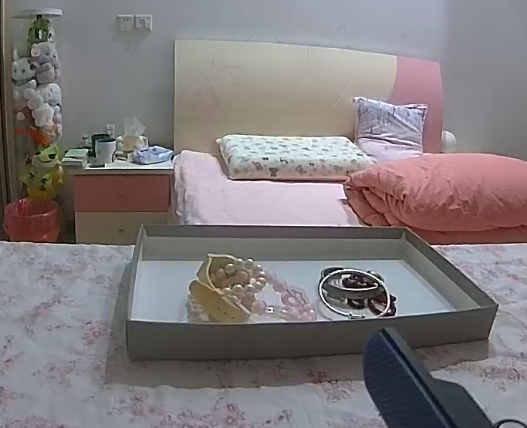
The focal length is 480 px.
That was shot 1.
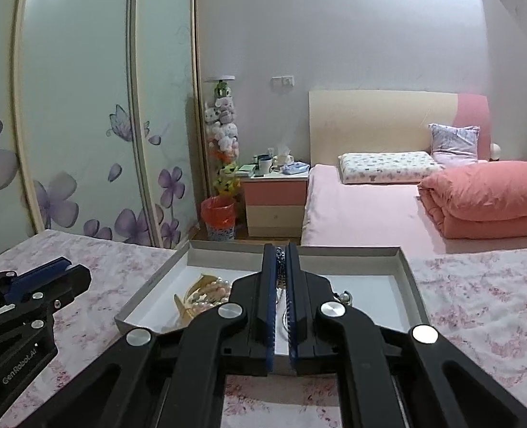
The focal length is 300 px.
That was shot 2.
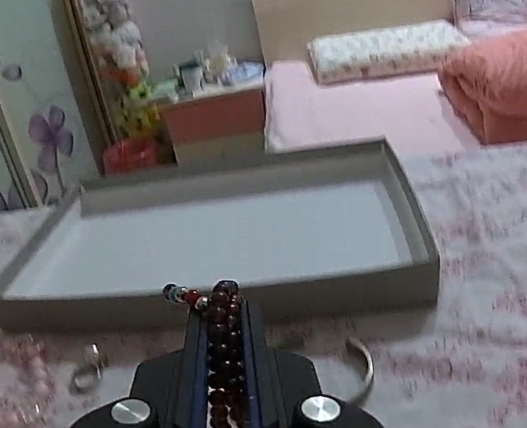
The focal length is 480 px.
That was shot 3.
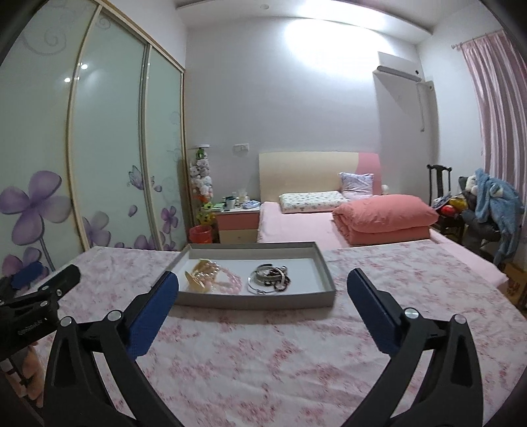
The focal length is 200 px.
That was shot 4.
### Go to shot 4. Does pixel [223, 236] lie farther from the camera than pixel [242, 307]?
yep

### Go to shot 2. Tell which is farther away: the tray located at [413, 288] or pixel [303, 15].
Pixel [303, 15] is farther.

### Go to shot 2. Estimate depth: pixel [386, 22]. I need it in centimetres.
Close to 171.7 centimeters.

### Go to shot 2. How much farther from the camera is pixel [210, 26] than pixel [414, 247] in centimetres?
98.2 centimeters more distance.

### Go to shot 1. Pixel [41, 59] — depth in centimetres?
The camera is 186.7 centimeters from pixel [41, 59].

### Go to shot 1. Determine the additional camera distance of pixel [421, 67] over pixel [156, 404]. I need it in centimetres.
212.4 centimeters farther.

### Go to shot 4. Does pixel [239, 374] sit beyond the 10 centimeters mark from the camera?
yep

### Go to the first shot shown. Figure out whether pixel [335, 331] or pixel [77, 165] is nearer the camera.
That's pixel [335, 331].

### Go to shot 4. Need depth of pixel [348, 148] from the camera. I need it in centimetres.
Estimated at 216.4 centimeters.

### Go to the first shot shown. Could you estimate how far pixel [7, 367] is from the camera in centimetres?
Somewhere near 30.0 centimeters.

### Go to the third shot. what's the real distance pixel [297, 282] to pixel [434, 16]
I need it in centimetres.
About 210.1 centimeters apart.

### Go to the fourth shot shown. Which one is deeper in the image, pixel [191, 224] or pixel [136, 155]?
I think pixel [191, 224].

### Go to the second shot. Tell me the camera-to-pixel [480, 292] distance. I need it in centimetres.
Roughly 30.4 centimeters.

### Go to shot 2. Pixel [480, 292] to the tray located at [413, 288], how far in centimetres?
Roughly 10.8 centimeters.

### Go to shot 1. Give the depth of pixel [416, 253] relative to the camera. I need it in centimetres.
Depth: 54.1 centimeters.

